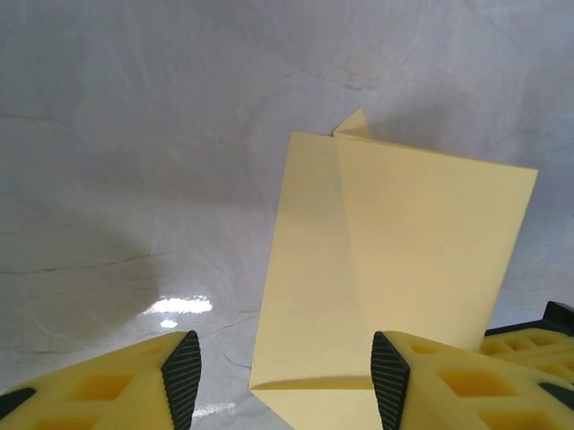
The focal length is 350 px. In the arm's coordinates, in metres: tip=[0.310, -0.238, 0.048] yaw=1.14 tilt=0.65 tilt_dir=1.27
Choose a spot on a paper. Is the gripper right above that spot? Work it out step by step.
Paper: at (395, 260)
Where the gripper would land: (227, 295)
Gap right in the picture ≈ 0.061 m
Gap up in the picture ≈ 0.002 m
Picture right, in the arm's axes = (cos(yaw), sin(yaw)) = (cos(1.14), sin(1.14)) = (0.418, 0.909)
Picture up, in the arm's axes = (-sin(yaw), cos(yaw)) = (-0.909, 0.418)
Move = gap right × picture right + gap up × picture up = 0.061 × (0.418, 0.909) + 0.002 × (-0.909, 0.418) = (0.024, 0.056) m
Target = tip + move = (0.310, -0.238) + (0.024, 0.056) = (0.334, -0.182) m
Distance to move = √(0.024² + 0.056²) = 0.061 m
Lined up (within 0.02 m)? 0.061 ≥ 0.02, so no
